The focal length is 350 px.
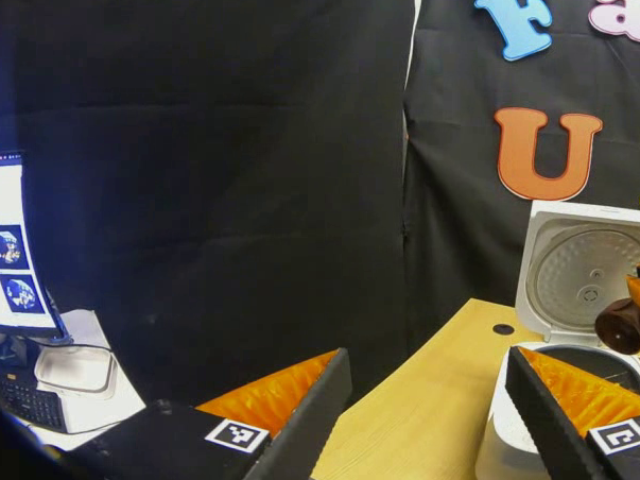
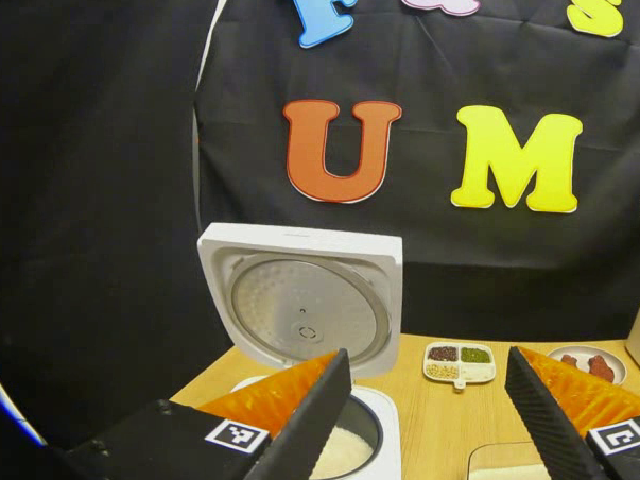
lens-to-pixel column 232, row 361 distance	67.1 cm
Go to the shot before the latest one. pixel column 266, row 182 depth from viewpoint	75.4 cm
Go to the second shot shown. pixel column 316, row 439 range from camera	10.6 cm
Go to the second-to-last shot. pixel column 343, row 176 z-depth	88.2 cm
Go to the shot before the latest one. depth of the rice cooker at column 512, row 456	22.9 cm
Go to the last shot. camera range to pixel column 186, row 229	96.9 cm
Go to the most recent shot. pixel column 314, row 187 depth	89.6 cm
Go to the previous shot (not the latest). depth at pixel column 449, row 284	102.1 cm
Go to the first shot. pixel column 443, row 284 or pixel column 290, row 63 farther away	Pixel column 443, row 284
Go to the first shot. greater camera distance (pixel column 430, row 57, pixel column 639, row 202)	Pixel column 430, row 57
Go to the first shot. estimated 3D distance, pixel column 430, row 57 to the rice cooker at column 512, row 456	113.3 cm
